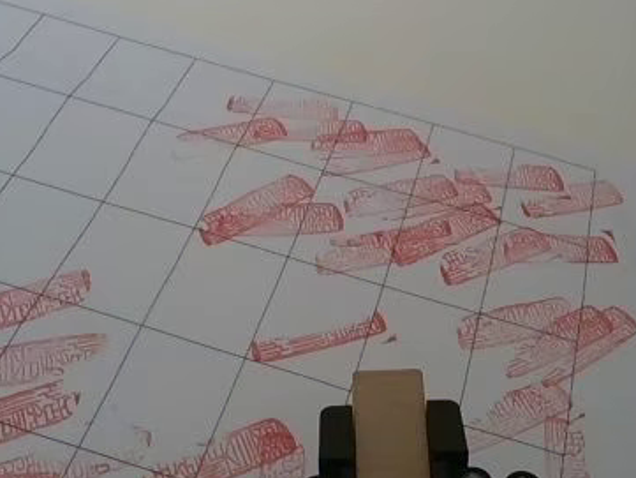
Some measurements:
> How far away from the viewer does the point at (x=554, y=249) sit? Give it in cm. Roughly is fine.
Roughly 25 cm
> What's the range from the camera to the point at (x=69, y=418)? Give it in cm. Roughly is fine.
Roughly 21 cm
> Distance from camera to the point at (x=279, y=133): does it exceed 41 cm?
No
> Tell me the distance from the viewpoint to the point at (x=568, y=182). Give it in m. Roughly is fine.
Roughly 0.27 m
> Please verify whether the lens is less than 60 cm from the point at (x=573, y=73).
Yes
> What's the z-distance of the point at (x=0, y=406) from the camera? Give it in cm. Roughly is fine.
Roughly 21 cm
